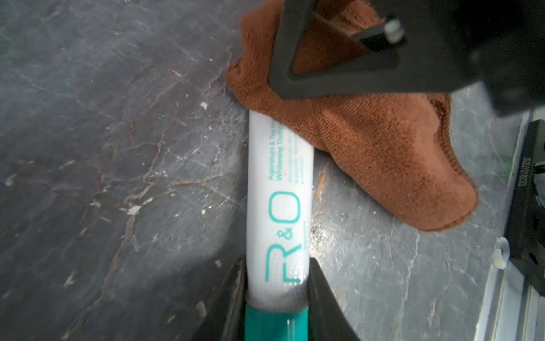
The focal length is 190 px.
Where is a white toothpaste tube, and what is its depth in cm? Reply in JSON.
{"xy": [281, 154], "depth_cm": 9.6}
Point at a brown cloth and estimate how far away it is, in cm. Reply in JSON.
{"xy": [383, 135], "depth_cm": 10.0}
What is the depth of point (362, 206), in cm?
13.3
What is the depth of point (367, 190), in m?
0.124
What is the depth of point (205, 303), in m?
0.092
